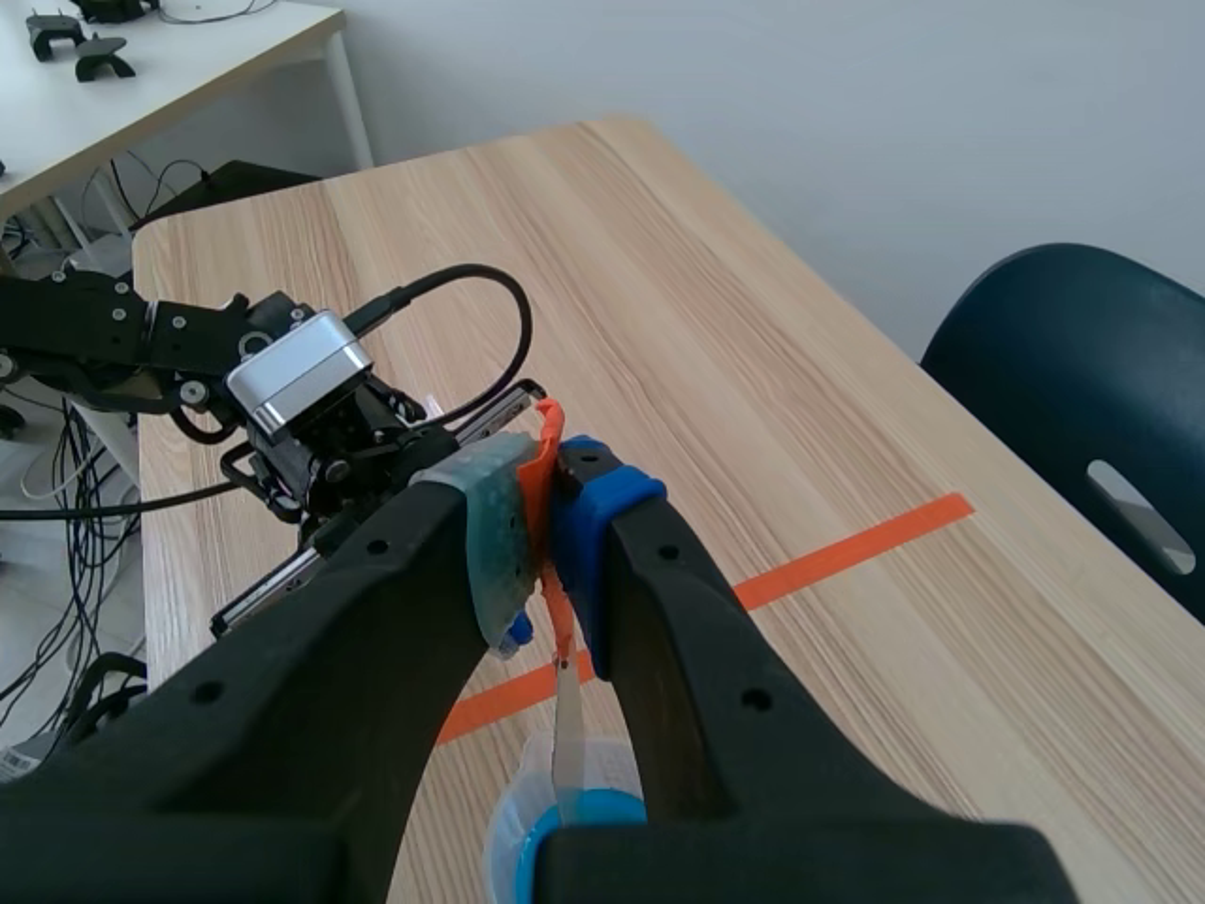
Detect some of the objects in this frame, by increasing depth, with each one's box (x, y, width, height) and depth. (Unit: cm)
- orange tape strip: [437, 493, 536, 251]; 43.4 cm
- dark blue chair: [923, 245, 282, 377]; 58.4 cm
- white table: [0, 0, 373, 482]; 93.8 cm
- black plastic part: [75, 38, 61, 45]; 102.5 cm

